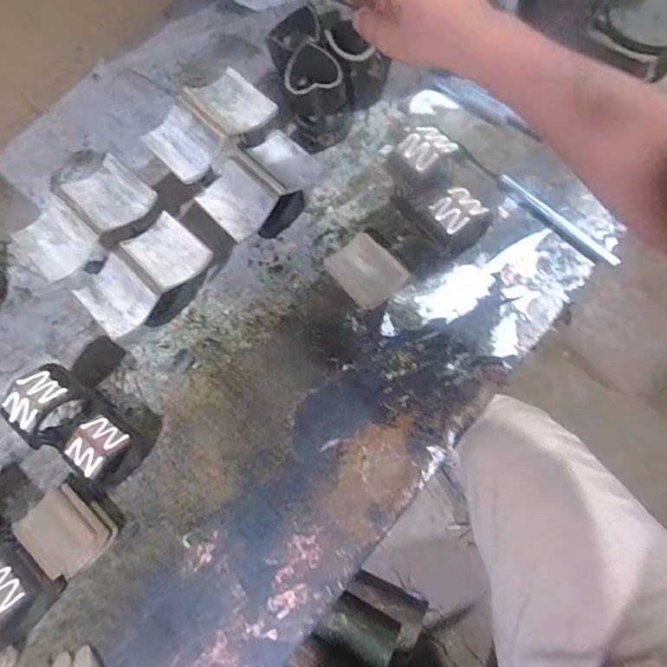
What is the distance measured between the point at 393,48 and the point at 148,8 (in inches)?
21.56

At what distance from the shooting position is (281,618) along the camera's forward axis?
0.461 m

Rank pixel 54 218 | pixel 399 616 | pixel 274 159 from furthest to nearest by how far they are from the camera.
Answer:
pixel 399 616
pixel 274 159
pixel 54 218

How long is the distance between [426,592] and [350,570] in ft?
1.790

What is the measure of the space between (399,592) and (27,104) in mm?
986

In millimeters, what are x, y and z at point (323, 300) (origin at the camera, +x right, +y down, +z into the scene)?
(-12, -39, 581)

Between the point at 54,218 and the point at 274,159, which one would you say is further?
the point at 274,159

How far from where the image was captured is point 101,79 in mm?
748

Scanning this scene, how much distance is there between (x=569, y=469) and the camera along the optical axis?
50.9 centimetres

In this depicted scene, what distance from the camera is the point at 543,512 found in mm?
502

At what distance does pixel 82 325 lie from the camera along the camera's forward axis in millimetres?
611

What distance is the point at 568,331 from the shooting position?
103.1cm

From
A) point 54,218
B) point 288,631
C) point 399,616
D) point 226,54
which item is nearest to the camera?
point 288,631

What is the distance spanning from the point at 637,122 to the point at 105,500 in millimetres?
570

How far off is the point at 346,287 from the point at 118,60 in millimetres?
538

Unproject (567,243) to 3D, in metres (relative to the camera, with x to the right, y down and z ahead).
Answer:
(0.265, -0.101, 0.566)

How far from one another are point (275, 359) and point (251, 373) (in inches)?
1.24

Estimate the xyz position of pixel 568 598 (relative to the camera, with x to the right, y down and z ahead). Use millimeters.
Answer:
(222, 250, 473)

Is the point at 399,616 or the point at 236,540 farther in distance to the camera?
the point at 399,616

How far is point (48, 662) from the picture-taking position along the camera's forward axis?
46.3 cm

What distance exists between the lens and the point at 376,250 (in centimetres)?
56.0

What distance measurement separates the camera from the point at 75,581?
19.44 inches

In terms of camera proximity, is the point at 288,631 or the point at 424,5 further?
the point at 288,631
